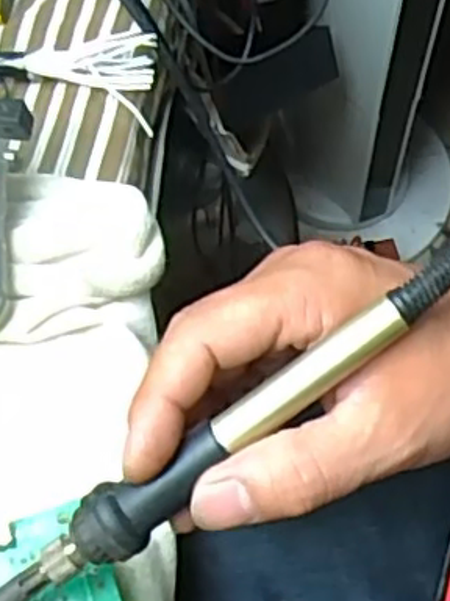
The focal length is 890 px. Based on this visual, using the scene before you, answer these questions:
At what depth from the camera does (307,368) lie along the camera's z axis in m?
0.26

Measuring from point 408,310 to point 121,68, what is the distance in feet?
0.65

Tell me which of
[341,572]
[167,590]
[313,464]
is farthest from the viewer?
[341,572]

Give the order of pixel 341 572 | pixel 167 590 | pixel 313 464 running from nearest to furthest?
pixel 313 464 < pixel 167 590 < pixel 341 572

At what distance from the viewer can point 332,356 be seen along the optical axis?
10.20 inches

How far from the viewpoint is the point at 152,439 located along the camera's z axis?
0.835 ft

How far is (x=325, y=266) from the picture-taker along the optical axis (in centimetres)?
26.4

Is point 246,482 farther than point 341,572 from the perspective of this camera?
No

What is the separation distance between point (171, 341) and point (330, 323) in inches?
1.86

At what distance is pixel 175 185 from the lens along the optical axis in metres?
0.75

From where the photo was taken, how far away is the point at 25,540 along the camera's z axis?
0.30 m

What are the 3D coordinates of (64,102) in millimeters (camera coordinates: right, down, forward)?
(-70, -87, 393)

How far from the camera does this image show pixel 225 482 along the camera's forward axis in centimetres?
25.5

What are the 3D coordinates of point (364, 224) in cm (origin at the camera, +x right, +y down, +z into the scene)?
(17.0, -9.2, 107.1)

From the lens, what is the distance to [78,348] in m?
0.33

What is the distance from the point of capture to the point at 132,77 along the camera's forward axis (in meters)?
0.39

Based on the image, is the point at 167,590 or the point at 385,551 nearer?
the point at 167,590

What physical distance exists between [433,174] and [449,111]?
116mm

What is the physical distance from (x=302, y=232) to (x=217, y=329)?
33.65 inches

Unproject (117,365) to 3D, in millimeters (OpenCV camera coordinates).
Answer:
(-39, 24, 332)

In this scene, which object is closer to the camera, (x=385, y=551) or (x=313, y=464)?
(x=313, y=464)

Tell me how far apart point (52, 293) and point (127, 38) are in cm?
13.4

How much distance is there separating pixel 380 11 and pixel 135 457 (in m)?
0.61
